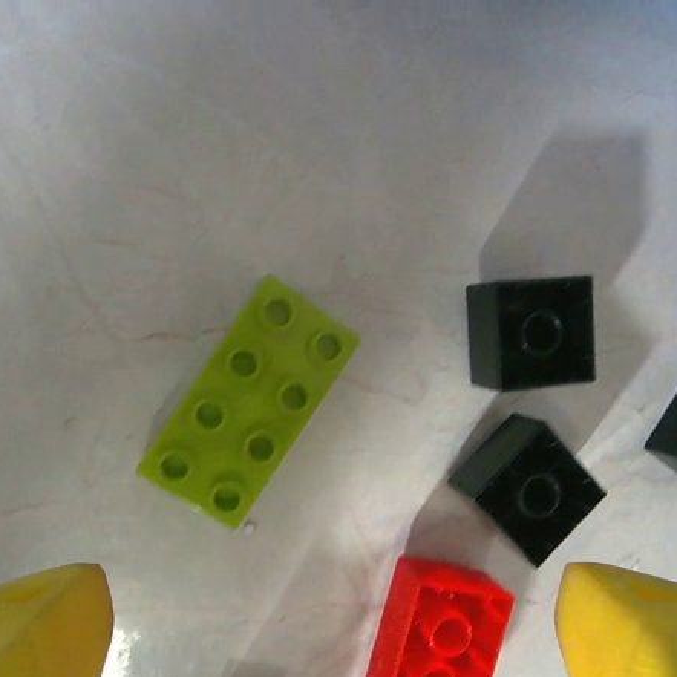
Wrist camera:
left or right: gripper position relative to the red brick at 437,651 in the image?
Left.
Could you check whether the black bricks is right or left of the gripper in this image?
Right.
With respect to the red brick at 437,651, does the black bricks appear down or up in the frame?
Up.
Should the gripper move right or left so that it ends up farther from the lime brick at 248,402?
Right.
